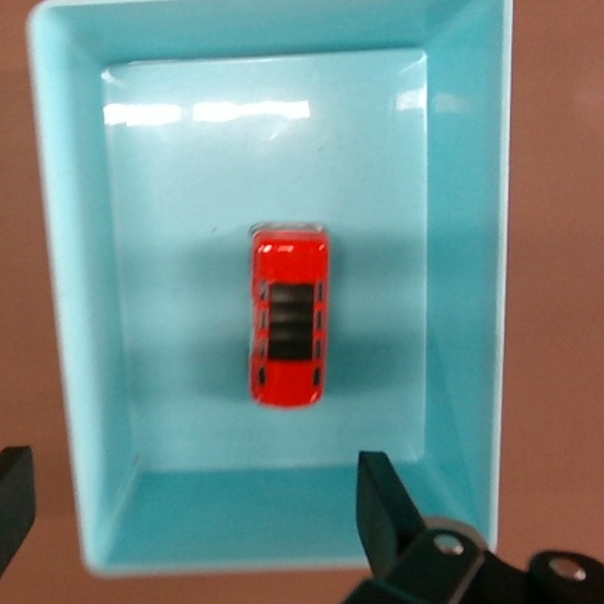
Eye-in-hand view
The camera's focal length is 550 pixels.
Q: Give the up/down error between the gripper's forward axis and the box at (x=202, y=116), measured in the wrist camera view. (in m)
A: 0.136 up
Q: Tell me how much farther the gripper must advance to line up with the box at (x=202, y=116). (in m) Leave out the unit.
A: 0.235
